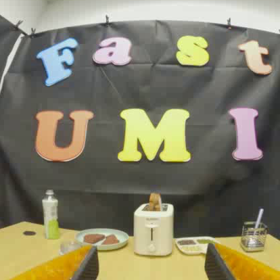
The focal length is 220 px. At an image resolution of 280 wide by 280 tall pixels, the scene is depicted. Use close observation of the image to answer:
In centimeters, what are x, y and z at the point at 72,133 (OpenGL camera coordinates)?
(-33.8, 4.6, -105.0)

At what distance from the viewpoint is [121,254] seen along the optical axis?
59.3 cm

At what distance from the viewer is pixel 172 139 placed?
100.5 centimetres

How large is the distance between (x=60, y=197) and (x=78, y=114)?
0.482m

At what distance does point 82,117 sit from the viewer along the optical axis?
1.071m

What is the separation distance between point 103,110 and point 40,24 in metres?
1.003

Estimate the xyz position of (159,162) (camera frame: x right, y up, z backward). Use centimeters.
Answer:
(9.0, -11.4, -98.2)

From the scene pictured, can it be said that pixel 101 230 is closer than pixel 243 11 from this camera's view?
Yes

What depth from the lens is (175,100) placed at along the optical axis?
1.022 meters

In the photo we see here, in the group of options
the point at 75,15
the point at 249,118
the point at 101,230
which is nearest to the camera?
the point at 101,230

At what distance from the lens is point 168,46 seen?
1.077m

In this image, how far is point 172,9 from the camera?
3.802ft

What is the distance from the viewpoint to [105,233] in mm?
778

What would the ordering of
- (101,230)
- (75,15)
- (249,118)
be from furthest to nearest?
(75,15), (249,118), (101,230)

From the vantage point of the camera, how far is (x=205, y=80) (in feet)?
3.375

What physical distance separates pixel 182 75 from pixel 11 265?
3.681 ft

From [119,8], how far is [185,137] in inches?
43.45

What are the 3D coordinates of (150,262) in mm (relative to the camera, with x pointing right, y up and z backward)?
(24, -399, -528)

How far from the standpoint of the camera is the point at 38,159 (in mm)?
1008

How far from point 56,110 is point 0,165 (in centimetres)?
45.4

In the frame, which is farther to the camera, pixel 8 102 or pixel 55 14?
pixel 55 14

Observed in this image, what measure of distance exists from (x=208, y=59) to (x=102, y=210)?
1015 millimetres
